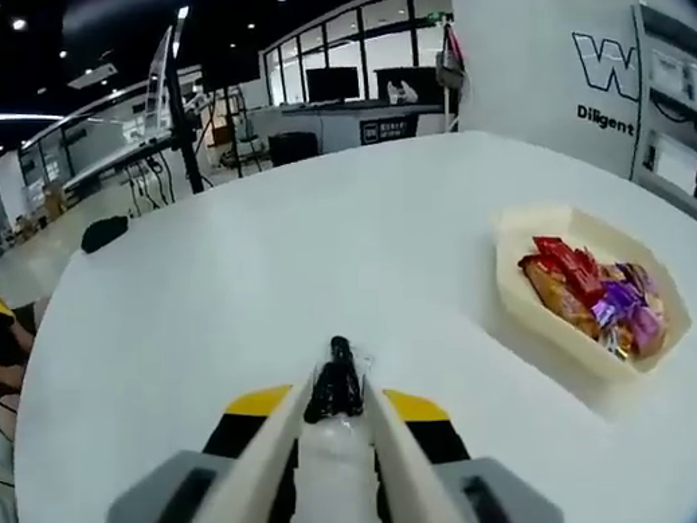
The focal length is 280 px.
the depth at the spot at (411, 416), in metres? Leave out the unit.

0.081

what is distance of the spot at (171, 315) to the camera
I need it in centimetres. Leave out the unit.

19.3

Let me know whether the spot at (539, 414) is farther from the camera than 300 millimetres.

no

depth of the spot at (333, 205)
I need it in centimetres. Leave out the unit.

34.1

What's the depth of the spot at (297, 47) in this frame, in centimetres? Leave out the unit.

431.3

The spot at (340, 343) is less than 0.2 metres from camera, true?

yes

